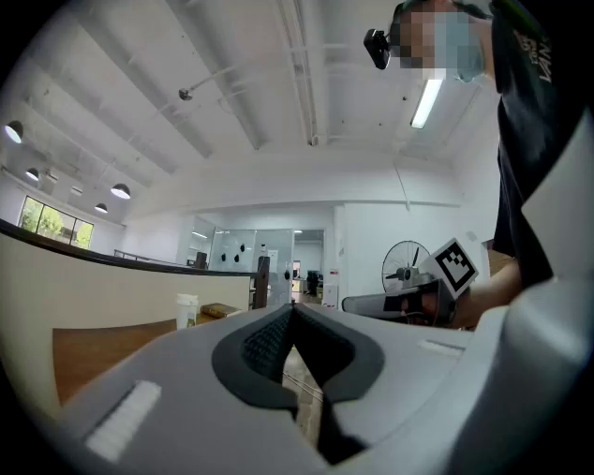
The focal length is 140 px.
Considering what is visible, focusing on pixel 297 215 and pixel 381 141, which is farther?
pixel 297 215

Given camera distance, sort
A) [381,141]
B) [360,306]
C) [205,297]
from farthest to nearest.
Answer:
1. [381,141]
2. [205,297]
3. [360,306]

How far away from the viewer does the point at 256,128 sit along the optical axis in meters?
2.308

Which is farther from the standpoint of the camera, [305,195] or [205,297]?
[305,195]

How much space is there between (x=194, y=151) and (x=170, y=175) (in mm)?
1421

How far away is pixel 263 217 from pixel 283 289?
2289 mm

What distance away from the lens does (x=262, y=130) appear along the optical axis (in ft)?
7.749

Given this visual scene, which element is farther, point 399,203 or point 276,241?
point 276,241

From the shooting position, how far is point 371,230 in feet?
6.407

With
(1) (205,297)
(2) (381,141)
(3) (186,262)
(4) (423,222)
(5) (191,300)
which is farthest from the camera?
(3) (186,262)

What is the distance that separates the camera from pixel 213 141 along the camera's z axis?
2564 millimetres

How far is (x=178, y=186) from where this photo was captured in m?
3.085

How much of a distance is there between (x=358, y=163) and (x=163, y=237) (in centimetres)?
493.4

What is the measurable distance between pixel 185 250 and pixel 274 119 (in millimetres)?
3603

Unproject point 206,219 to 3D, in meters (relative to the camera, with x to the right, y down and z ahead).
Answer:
(-2.759, -0.542, 3.870)

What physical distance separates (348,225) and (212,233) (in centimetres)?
422.7

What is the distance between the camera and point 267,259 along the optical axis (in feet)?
7.166

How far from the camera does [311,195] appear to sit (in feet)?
7.309

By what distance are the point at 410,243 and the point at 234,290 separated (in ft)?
6.748

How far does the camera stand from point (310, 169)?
2393 mm

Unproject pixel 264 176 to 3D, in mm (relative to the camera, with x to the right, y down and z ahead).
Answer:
(-615, -1164, 2535)

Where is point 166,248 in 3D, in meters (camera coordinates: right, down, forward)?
(-3.347, 0.298, 2.853)

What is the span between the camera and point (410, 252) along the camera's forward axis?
1479mm
